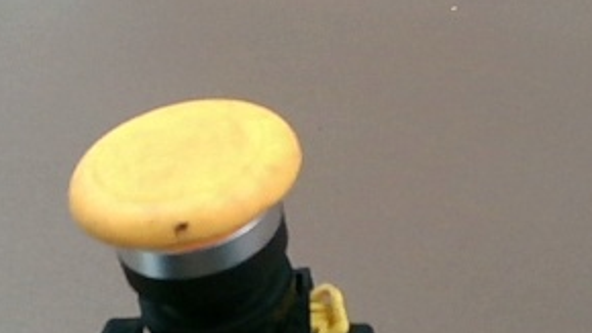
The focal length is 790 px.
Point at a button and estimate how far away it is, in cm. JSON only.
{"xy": [182, 178], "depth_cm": 12.4}
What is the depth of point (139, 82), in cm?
32.4
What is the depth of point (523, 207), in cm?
23.5
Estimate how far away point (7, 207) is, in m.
0.262
